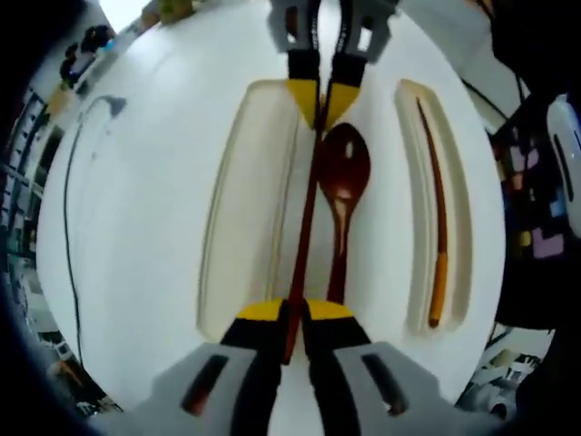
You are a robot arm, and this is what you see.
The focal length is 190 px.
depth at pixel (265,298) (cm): 12.1
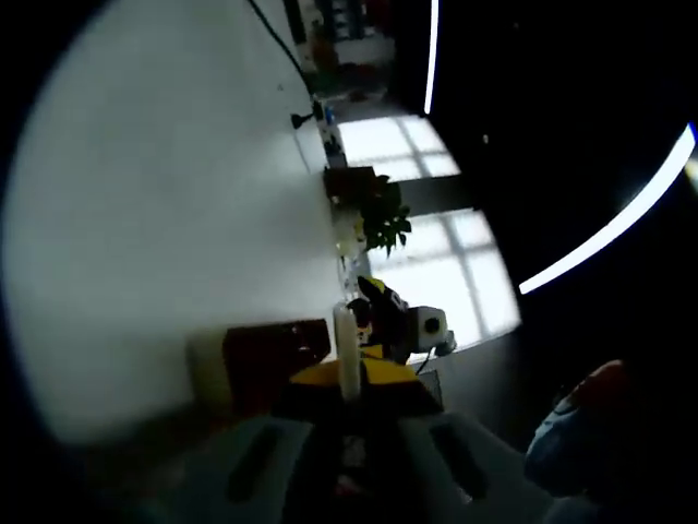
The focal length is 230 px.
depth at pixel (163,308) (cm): 11.6
